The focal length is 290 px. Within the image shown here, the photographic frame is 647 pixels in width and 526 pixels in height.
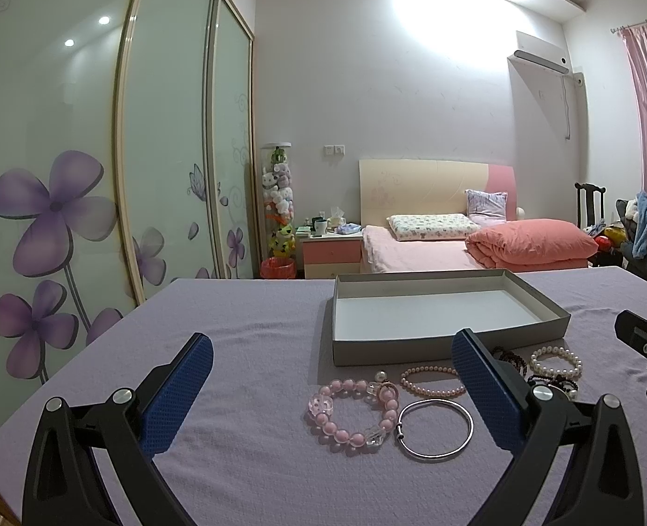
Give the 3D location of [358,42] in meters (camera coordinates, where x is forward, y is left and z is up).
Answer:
(1.944, -0.293, 1.908)

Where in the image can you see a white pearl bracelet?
[555,361]

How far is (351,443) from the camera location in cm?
20.2

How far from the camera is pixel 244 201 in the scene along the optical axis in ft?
6.999

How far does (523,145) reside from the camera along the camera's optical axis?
2102mm

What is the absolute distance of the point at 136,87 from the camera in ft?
2.452

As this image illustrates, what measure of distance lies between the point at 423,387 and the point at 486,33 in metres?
3.175

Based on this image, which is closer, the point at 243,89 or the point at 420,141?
the point at 243,89

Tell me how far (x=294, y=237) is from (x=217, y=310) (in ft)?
5.975

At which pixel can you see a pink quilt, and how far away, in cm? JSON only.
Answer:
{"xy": [528, 239], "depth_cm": 117.1}

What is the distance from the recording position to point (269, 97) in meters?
2.126

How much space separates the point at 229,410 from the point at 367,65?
257.8 centimetres

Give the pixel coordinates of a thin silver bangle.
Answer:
[436,432]

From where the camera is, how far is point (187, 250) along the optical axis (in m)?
1.297

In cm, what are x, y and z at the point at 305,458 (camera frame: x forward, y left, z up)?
(19.1, 1.5, -15.6)

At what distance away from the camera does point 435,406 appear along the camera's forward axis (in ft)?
0.767

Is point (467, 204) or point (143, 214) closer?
point (143, 214)

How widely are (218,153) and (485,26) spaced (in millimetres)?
2778

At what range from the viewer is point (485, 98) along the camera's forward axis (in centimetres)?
201.2

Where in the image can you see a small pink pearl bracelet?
(431, 379)

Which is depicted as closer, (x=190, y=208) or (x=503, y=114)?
(x=190, y=208)

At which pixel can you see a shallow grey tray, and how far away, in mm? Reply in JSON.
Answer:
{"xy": [431, 351], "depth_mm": 295}

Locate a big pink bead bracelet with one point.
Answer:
(354,410)
